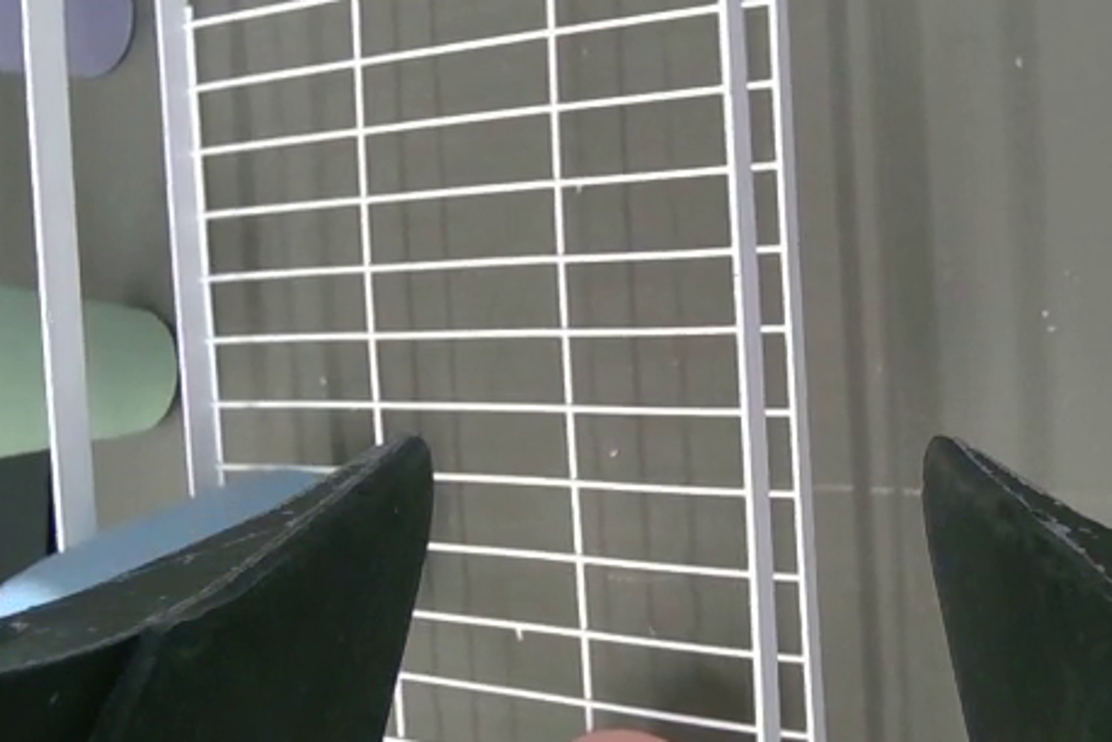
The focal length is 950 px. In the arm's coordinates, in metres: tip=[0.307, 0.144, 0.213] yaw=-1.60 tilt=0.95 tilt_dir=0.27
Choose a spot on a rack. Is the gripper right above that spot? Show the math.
Rack: at (483, 204)
Where the gripper would land: (898, 394)
Error right in the image ≈ -0.169 m
Error up in the image ≈ 0.073 m
Image right, in the arm's axes = (cos(yaw), sin(yaw)) = (cos(-1.60), sin(-1.60)) = (-0.029, -1.000)
Image up, in the arm's axes = (-sin(yaw), cos(yaw)) = (1.000, -0.029)
Move = error right · image right + error up · image up = -0.169 · (-0.029, -1.000) + 0.073 · (1.000, -0.029) = (0.078, 0.167) m
Goal = tip + move = (0.307, 0.144) + (0.078, 0.167) = (0.385, 0.311) m
Distance to move = √(0.078² + 0.167²) = 0.184 m
Lined up (within 0.02 m)? 0.184 ≥ 0.02, so no
